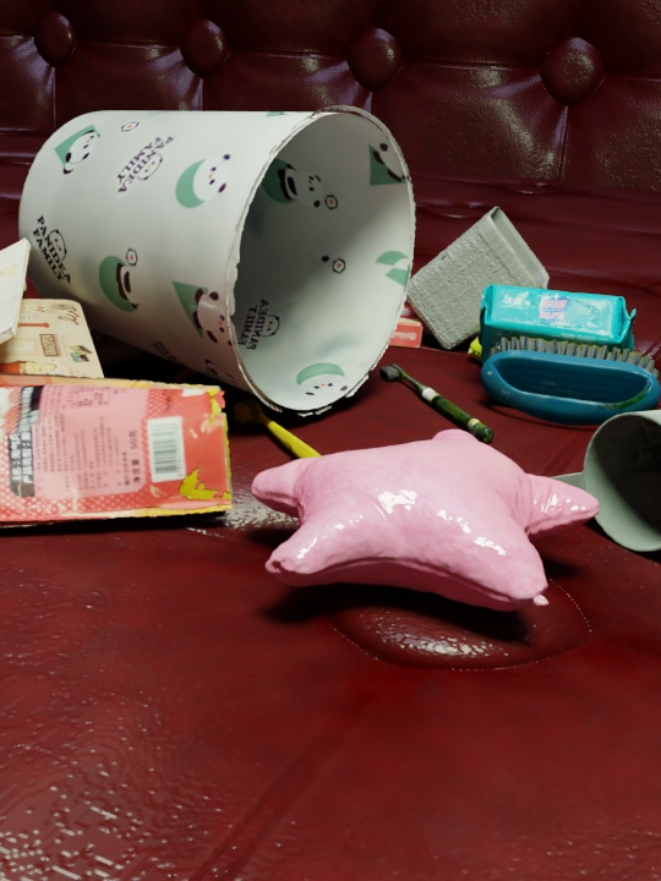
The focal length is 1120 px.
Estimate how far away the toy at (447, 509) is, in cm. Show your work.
Opposite edges: (257, 476), (596, 515)
Real size across the view: about 18.4 cm
Size in pixels = sqrt((596 - 257)^2 + (515 - 476)^2) = 341 px
Distance = focal length * real size / size in pixels = 1120 * 18.4 / 341 = 60.4 cm
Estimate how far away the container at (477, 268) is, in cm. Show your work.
Opposite edges: (422, 321), (526, 243)
Real size across the view: about 12.9 cm
Size in pixels = sqrt((526 - 422)^2 + (321 - 243)^2) = 130 px
Distance = focal length * real size / size in pixels = 1120 * 12.9 / 130 = 111.1 cm
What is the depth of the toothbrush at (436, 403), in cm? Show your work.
Opposite edges: (381, 366), (493, 438)
Real size across the view: about 10.9 cm
Size in pixels = sqrt((493 - 381)^2 + (438 - 366)^2) = 133 px
Distance = focal length * real size / size in pixels = 1120 * 10.9 / 133 = 91.8 cm
